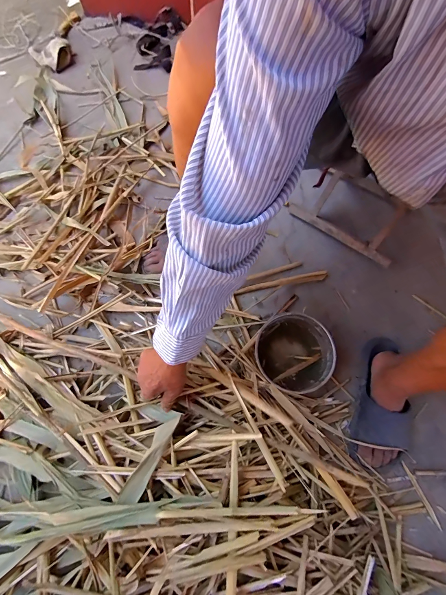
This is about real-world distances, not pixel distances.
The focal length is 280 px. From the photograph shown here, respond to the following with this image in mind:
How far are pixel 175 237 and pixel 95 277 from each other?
41.5cm

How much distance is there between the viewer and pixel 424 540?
0.530 meters

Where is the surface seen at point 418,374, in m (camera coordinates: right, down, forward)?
(0.329, 0.131, 0.473)

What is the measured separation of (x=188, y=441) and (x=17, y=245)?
0.672 meters

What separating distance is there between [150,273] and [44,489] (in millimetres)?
487

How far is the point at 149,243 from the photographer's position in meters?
0.714

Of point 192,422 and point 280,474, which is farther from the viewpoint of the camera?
point 192,422

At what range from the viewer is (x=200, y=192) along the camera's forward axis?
0.287 metres

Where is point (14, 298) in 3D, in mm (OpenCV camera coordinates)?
(-507, 5, 673)

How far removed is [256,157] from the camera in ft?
0.770

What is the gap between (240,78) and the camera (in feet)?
0.670

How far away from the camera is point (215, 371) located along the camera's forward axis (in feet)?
1.860

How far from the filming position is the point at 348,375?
0.638 m

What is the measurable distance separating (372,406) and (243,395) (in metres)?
0.293

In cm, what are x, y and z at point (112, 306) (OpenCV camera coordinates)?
(-26.0, 2.2, 65.5)

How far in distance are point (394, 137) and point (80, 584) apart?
80.0 centimetres

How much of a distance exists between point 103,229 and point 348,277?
0.641m

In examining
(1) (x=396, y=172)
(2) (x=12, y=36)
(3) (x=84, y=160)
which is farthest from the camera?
(2) (x=12, y=36)

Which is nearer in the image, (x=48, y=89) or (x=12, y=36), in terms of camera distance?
(x=48, y=89)

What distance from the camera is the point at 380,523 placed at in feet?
1.704

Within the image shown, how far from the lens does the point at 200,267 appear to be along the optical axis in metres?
0.314

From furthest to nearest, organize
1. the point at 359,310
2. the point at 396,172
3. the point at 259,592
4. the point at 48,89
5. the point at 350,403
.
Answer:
the point at 48,89, the point at 359,310, the point at 350,403, the point at 259,592, the point at 396,172

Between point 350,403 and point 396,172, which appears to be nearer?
point 396,172
